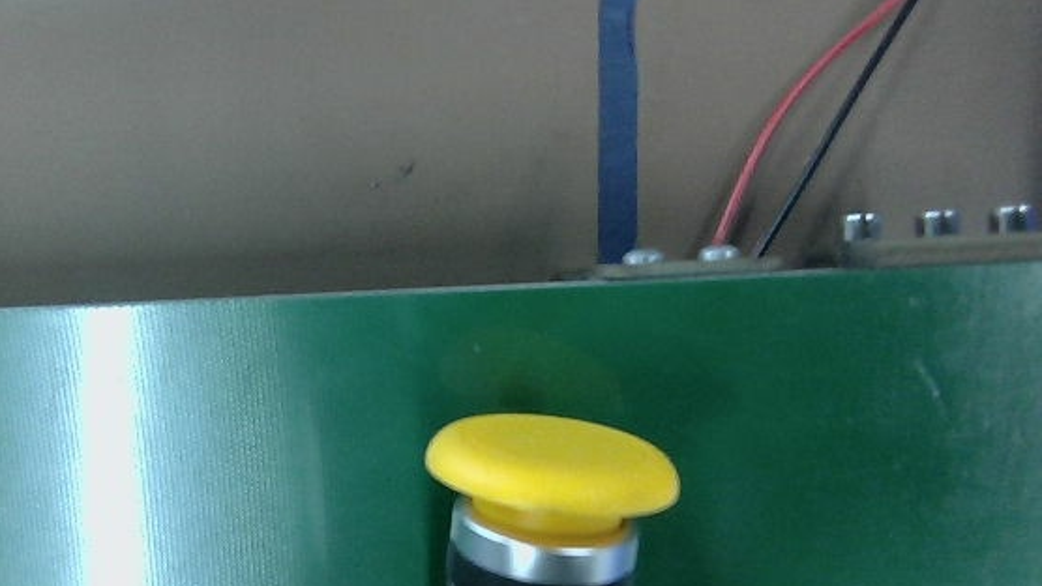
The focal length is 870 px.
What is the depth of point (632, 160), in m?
0.23
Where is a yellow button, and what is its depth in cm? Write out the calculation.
Location: (548, 480)
Opposite edges: (428, 469), (676, 492)
Size in the image = sqrt((676 - 428)^2 + (492 - 469)^2) = 249 px
Physical size ≈ 4.2 cm
Depth = focal length * physical size / size in the image = 870 * 4.2 / 249 = 14.7 cm
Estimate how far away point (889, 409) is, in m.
0.16
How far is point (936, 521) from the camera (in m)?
0.17
